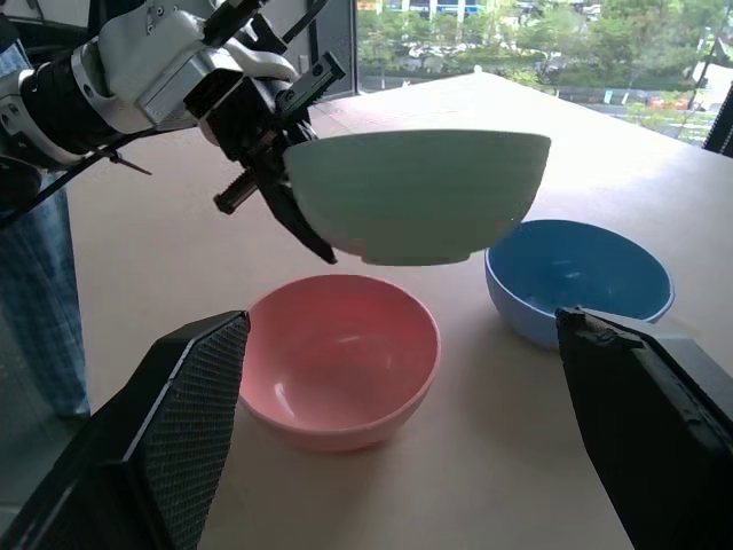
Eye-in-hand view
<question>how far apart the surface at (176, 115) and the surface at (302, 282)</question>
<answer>0.137 m.</answer>
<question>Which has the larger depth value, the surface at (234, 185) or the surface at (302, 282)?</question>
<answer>The surface at (302, 282).</answer>
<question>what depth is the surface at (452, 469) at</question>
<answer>0.267 m.</answer>
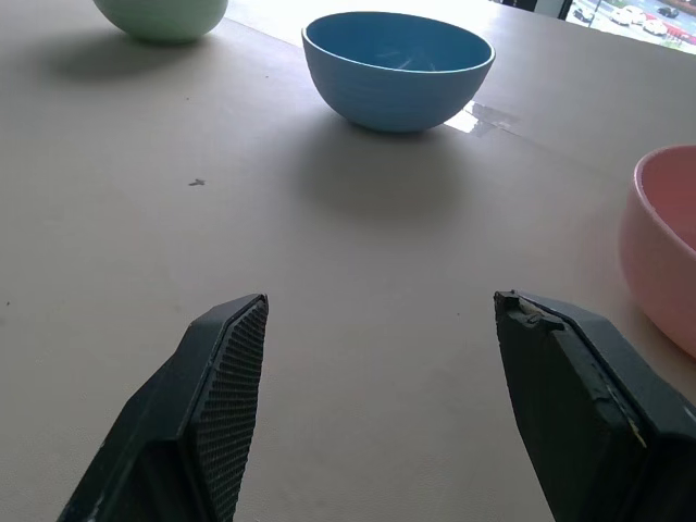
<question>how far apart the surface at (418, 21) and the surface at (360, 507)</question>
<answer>0.341 m.</answer>
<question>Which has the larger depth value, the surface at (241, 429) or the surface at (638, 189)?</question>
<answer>The surface at (638, 189).</answer>
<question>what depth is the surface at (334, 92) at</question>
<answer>0.275 m.</answer>
